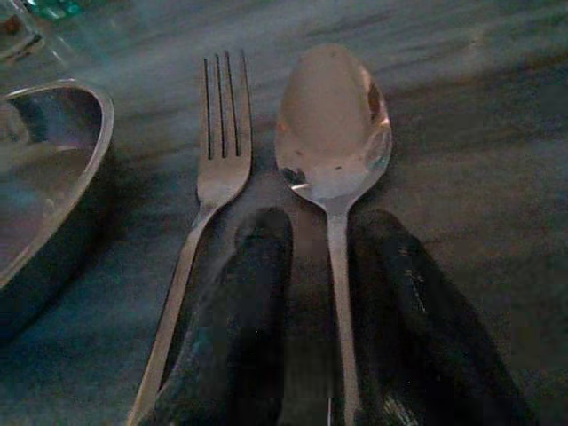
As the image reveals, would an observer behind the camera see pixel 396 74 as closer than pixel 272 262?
No

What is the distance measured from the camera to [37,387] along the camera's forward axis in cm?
10.0

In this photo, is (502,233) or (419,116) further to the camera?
(419,116)

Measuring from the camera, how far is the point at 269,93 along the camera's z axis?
0.16m

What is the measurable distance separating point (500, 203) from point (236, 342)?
3.23 inches

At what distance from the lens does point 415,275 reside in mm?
71

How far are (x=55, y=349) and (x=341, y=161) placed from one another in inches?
4.12

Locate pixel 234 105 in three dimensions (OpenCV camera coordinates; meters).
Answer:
(-0.022, -0.046, 0.162)

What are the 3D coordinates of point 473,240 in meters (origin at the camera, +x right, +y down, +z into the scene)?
(0.049, 0.009, 0.094)

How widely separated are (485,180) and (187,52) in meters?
0.18

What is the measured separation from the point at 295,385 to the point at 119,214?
0.09 meters

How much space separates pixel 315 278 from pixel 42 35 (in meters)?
0.37

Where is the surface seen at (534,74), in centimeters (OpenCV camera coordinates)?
(8.9, -4.7, 12.8)

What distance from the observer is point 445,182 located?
108mm

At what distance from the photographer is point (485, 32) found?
151 millimetres

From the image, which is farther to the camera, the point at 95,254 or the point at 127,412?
the point at 95,254

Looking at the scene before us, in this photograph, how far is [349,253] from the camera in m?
0.09

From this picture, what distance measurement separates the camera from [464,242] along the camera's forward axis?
9.4 centimetres

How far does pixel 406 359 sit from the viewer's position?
0.06 meters

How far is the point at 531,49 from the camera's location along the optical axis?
137mm

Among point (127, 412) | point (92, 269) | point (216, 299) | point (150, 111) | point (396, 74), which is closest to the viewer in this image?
point (216, 299)

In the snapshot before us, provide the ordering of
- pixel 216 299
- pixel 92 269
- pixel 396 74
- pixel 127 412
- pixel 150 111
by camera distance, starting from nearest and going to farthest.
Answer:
pixel 216 299 → pixel 127 412 → pixel 92 269 → pixel 396 74 → pixel 150 111

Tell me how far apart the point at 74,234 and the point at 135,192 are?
0.03 m
